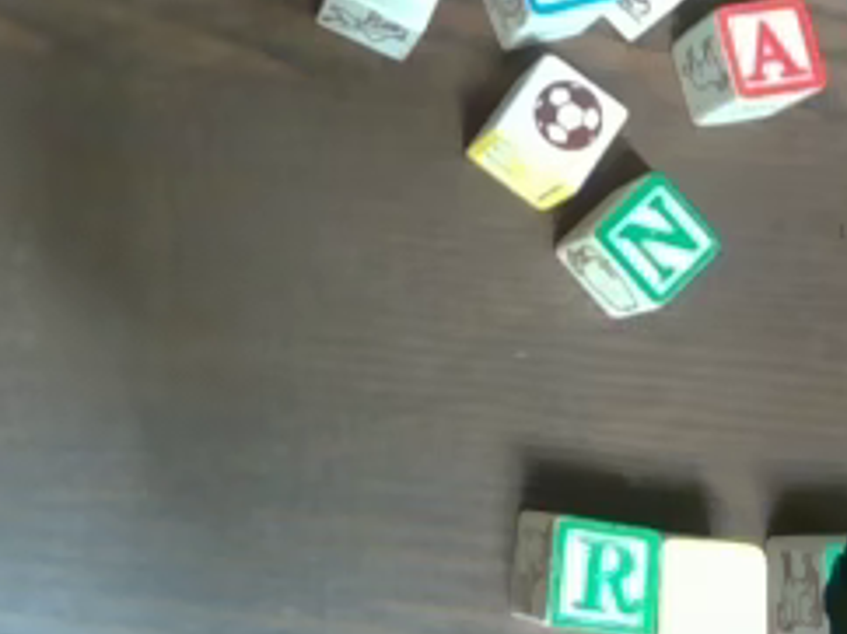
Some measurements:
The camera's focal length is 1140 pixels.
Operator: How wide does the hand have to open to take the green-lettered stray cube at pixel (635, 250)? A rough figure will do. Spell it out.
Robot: four centimetres
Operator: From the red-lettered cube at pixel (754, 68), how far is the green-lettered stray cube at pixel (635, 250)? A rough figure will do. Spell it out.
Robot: seven centimetres
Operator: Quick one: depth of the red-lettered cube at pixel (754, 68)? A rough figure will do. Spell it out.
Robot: thirty-four centimetres
